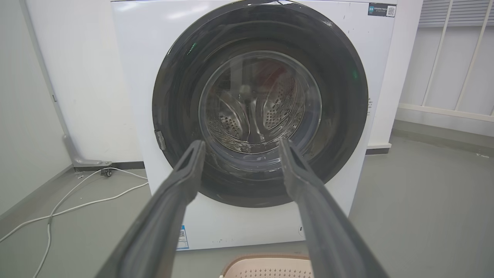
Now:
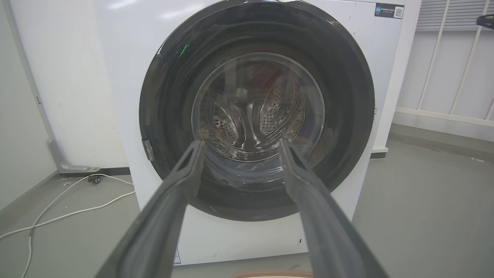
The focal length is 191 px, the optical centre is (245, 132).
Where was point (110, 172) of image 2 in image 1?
[121, 166]
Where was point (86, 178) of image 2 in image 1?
[99, 172]
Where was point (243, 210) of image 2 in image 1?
[246, 197]
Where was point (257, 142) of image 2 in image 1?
[260, 136]
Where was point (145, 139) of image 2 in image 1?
[157, 131]
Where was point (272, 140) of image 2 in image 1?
[274, 134]
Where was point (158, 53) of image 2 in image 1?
[168, 53]
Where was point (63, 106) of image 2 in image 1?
[77, 103]
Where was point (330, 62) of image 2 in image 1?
[326, 59]
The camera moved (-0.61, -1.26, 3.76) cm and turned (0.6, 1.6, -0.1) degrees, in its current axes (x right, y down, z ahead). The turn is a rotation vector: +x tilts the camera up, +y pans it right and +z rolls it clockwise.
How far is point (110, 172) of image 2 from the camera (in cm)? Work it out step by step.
In image 1: (121, 166)
Lens distortion: small
With the camera's turn undone = (121, 166) rotated by (-0.6, -1.6, 0.1) degrees = (113, 169)
Parallax in x = 113 − 110 = 3 px, too small to triangulate
Depth ≈ 108.3 cm
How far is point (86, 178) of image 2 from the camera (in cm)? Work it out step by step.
In image 1: (99, 172)
Lens distortion: small
With the camera's turn undone = (99, 172) rotated by (-0.6, -1.6, 0.1) degrees = (90, 175)
Parallax in x = 90 − 86 = 4 px, too small to triangulate
Depth ≈ 105.0 cm
